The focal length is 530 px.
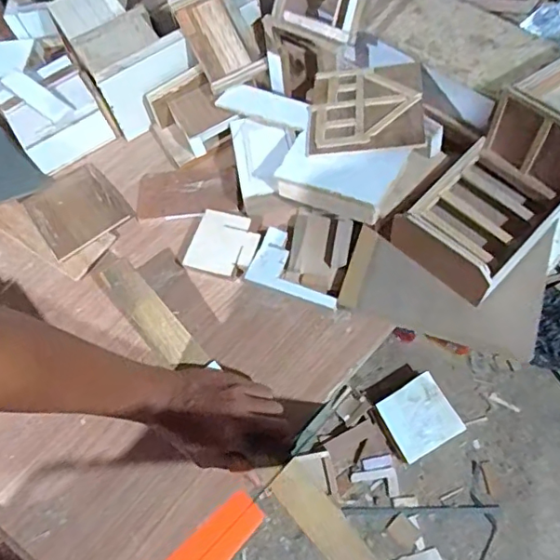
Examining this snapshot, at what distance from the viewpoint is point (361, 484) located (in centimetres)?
120.8

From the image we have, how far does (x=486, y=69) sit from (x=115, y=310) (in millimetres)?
533

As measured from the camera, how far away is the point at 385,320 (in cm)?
58.1

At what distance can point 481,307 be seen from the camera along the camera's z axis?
1.848 feet

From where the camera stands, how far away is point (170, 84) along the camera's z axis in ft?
2.257

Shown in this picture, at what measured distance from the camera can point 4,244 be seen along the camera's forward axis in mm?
687

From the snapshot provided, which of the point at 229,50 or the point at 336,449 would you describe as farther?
the point at 336,449

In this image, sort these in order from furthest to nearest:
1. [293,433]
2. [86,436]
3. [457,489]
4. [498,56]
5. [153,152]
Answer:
[457,489] → [153,152] → [498,56] → [86,436] → [293,433]

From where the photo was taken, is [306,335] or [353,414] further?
[353,414]

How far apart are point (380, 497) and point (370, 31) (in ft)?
3.168

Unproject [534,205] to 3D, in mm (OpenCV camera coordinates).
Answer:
(298, -88, 621)

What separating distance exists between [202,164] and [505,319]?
418mm

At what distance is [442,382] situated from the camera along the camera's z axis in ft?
4.317

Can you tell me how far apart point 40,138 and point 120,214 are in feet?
0.481

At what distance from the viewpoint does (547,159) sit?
566 millimetres

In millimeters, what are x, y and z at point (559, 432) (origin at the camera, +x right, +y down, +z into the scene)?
(661, 360, 1249)

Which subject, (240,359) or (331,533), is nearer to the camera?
(331,533)

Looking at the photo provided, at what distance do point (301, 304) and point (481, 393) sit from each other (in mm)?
874

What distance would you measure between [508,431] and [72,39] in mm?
1209

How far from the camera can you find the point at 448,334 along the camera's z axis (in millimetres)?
569

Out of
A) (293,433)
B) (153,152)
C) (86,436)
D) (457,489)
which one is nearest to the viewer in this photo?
(293,433)

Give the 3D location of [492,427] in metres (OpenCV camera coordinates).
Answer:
(0.512, 0.355, 1.273)

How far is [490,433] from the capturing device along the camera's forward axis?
4.159 feet
